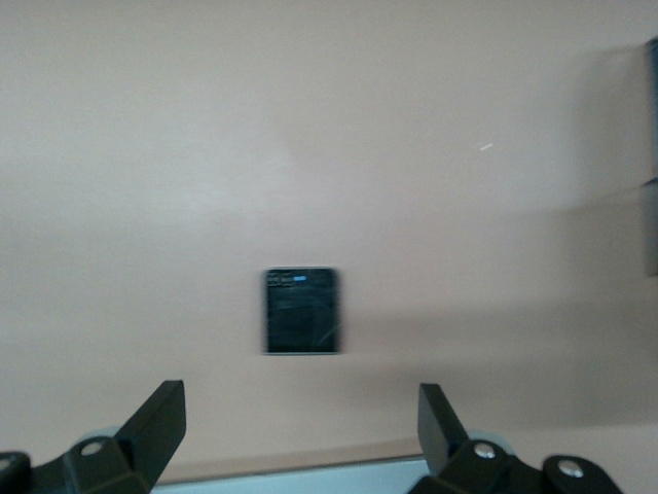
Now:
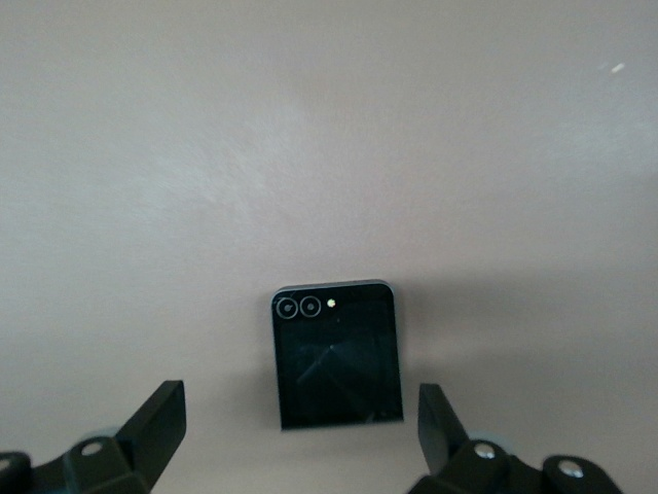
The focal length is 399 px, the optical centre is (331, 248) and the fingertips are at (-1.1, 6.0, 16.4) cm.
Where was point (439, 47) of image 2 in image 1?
[378, 127]
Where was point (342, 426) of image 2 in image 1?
[305, 353]
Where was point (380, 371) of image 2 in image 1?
[330, 321]
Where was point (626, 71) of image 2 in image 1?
[491, 149]
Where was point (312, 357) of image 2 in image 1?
[287, 310]
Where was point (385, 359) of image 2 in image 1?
[333, 315]
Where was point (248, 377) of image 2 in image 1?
[247, 321]
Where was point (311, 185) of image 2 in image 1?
[294, 206]
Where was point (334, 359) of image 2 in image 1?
[301, 312]
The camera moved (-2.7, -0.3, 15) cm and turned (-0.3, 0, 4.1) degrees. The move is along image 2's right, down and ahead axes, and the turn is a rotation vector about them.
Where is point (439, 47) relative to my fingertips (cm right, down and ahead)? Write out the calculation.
Same point in image 1: (378, 127)
Lens distortion: small
Without the rotation = (378, 127) rotated by (0.3, 0, -4.1) degrees = (369, 122)
Disparity in y = 122 - 47 = 75 px
Pixels from centre = 122 - 248 = -126 px
Depth = (focal length * move down - pixels from centre * move ahead) / disparity = (399 * (-0.3) - (-126) * 15) / 75 = (-119.7 - (-1890)) / 75 = 1770.3 / 75 = 23.6 cm
Right of the camera = (x - centre x) * depth / focal length = (439 - 331) * 23.6 / 399 = 6.4 cm
Down from the camera = (y - centre y) * depth / focal length = (47 - 248) * 23.6 / 399 = -11.9 cm
From the fingertips = (right, down, depth) - fingertips = (6.4, -11.9, 23.6) - (-1.1, 6.0, 16.4) = (7.5, -17.9, 7.2) cm
Is that point where the fingertips would close? no
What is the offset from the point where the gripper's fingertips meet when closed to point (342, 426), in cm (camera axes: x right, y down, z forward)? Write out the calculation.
Same point in image 1: (305, 353)
Lens distortion: small
Without the rotation = (305, 353) rotated by (0.3, 0, -4.1) degrees = (313, 352)
Disparity in y = 352 - 426 = -74 px
Pixels from centre = 352 - 248 = 104 px
Depth = (focal length * move down - pixels from centre * move ahead) / disparity = (399 * (-0.3) - 104 * 15) / (-74) = (-119.7 - 1560) / (-74) = -1679.7 / (-74) = 22.7 cm
Right of the camera = (x - centre x) * depth / focal length = (342 - 331) * 22.7 / 399 = 0.6 cm
Down from the camera = (y - centre y) * depth / focal length = (426 - 248) * 22.7 / 399 = 10.1 cm
From the fingertips = (right, down, depth) - fingertips = (0.6, 10.1, 22.7) - (-1.1, 6.0, 16.4) = (1.7, 4.1, 6.3) cm
Is that point where the fingertips would close? no
